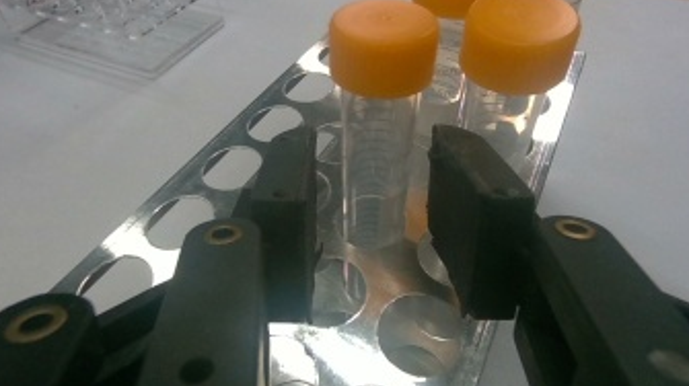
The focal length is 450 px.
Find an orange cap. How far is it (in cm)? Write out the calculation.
Pixel: (381, 29)
Endpoints: (330, 49), (434, 49)
Size in pixels = 434 - 330 = 104 px
Real size ≈ 2.0 cm
Distance from the camera = focal length * real size / size in pixels = 450 * 2.0 / 104 = 8.7 cm
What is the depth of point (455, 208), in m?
0.084
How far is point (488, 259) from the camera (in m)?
0.077
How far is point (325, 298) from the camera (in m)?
0.103
